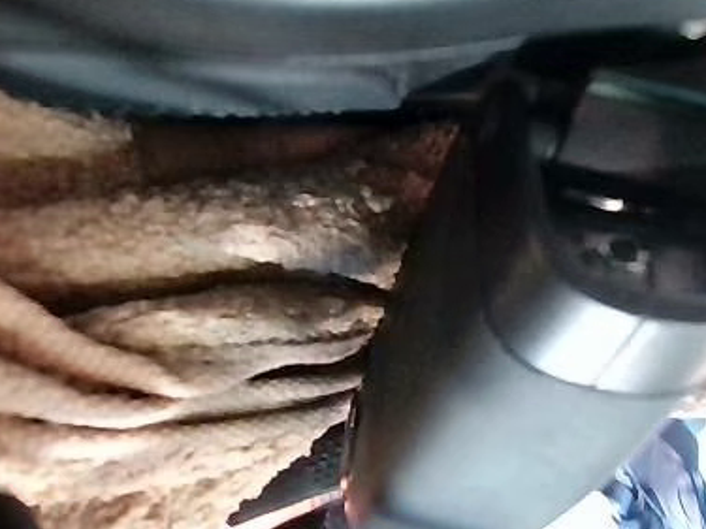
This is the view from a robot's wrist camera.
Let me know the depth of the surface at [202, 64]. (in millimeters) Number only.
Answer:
63
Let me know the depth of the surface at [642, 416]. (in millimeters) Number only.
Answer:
63
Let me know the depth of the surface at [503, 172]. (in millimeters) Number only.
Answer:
59
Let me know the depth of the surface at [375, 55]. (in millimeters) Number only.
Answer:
62
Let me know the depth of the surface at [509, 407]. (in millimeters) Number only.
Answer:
64
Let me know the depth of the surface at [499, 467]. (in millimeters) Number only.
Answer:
71
